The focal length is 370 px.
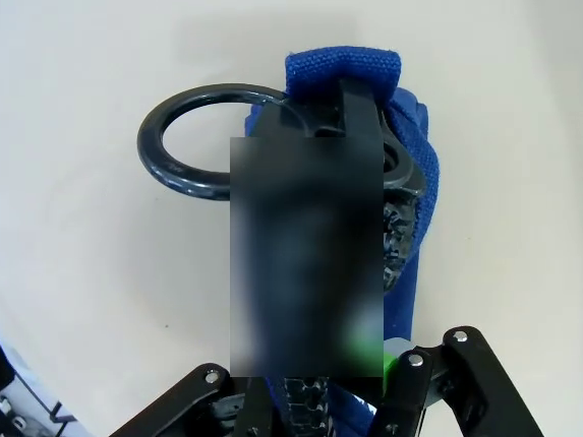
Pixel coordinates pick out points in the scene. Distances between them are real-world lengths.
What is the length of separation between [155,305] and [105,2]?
0.158 meters

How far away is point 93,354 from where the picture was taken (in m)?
0.204

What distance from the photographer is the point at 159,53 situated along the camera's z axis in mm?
148

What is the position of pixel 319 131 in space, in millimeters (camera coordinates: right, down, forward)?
(7, -20, 84)

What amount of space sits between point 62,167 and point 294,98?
139 mm

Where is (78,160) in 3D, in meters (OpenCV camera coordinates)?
(-0.107, -0.029, 0.163)

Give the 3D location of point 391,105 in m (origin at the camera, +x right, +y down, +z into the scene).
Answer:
(0.031, -0.035, 0.107)

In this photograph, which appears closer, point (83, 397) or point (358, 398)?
point (358, 398)

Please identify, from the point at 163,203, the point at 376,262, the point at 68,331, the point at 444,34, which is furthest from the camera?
the point at 68,331

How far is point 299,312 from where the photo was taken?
7.6cm

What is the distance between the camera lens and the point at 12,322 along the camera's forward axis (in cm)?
19.9

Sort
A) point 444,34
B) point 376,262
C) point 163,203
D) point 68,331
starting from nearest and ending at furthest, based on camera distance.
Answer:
1. point 376,262
2. point 444,34
3. point 163,203
4. point 68,331

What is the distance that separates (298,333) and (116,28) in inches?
6.11

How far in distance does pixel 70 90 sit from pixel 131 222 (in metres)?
0.074

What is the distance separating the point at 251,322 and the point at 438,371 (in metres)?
0.066

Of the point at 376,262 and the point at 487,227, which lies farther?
the point at 487,227

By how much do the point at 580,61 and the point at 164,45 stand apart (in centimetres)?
21.2

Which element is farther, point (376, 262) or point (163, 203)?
point (163, 203)

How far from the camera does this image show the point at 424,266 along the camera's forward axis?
0.181 metres

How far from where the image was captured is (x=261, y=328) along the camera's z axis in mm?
77

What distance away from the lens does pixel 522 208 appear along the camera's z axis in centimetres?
17.0

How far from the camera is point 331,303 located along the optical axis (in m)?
0.076

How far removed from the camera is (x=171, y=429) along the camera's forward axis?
0.086 m
